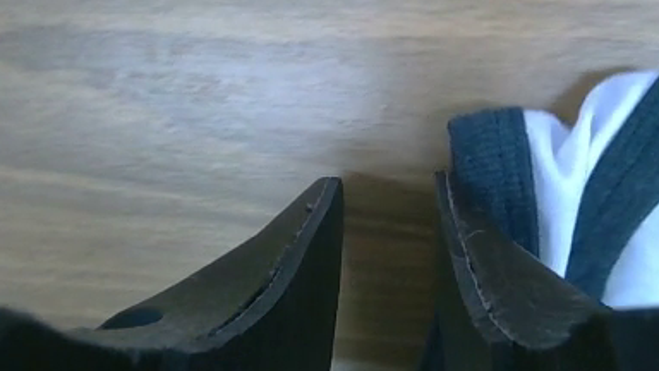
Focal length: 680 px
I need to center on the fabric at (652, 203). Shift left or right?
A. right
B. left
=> A.
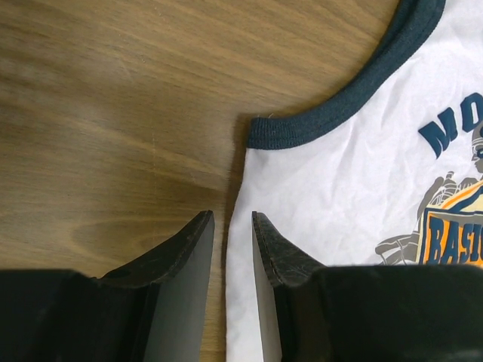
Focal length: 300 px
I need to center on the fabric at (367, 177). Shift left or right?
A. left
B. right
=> B.
